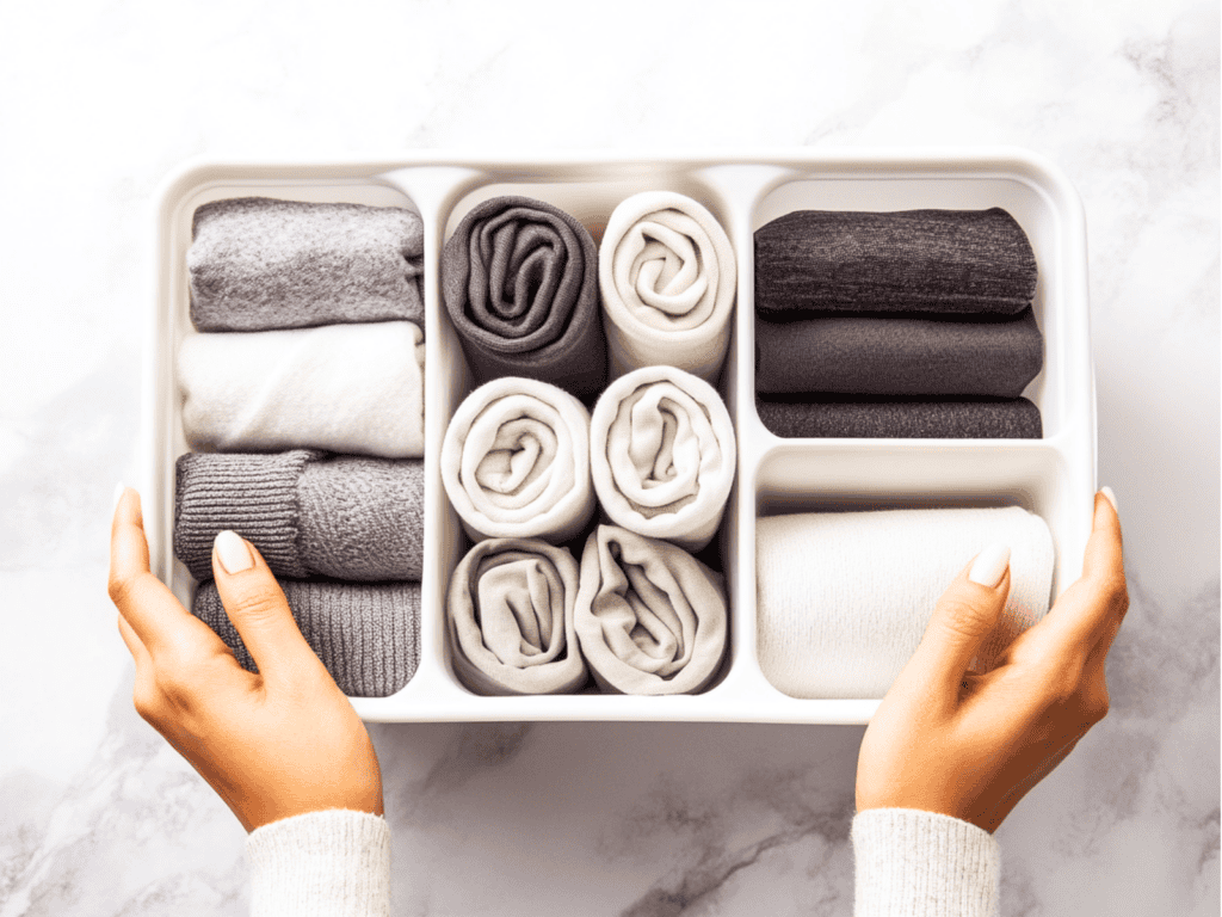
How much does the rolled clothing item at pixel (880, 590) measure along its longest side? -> about 4.6 inches
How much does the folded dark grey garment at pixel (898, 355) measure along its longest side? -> about 4.4 inches
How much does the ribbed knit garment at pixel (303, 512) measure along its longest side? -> about 3.7 inches
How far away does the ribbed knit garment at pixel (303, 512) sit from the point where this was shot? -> about 18.8 inches
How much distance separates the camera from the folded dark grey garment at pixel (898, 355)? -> about 19.1 inches
